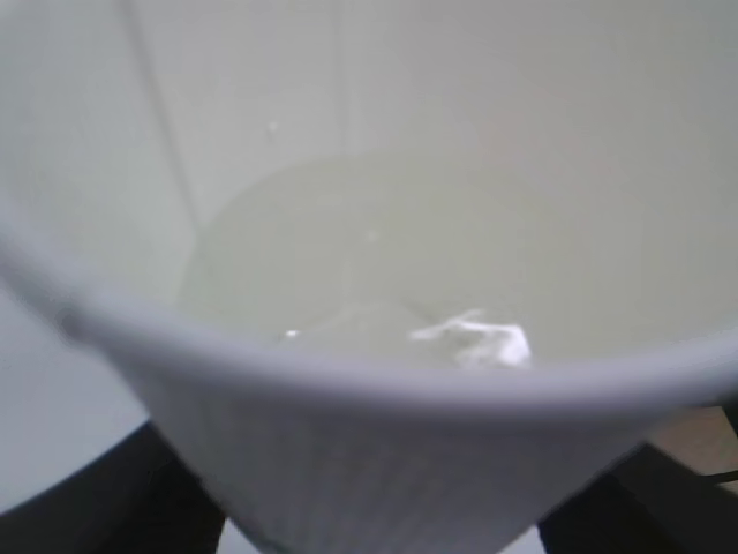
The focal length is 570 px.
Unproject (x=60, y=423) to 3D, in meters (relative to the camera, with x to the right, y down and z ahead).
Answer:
(-0.161, 0.086, 0.299)

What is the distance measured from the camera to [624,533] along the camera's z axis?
70 mm

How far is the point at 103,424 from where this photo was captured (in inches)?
11.79

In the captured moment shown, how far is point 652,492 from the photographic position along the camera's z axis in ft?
0.240

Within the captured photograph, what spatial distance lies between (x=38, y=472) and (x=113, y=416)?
41 mm

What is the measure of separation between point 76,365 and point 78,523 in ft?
0.956

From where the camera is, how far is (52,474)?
0.279m

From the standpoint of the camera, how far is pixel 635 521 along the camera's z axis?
0.068 meters

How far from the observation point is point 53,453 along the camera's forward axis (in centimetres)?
28.7

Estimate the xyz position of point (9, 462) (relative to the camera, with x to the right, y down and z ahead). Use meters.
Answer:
(-0.178, 0.101, 0.283)

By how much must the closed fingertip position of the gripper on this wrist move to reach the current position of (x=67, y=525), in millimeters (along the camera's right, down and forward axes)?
(-37, -1, -54)

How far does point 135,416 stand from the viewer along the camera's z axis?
0.304 meters

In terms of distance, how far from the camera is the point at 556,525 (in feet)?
0.312

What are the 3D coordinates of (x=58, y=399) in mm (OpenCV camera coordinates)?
(-168, 76, 309)

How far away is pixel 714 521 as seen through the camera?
0.216ft

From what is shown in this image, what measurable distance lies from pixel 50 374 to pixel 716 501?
0.335 meters

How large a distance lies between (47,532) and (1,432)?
0.281 metres

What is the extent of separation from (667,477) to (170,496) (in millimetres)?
68
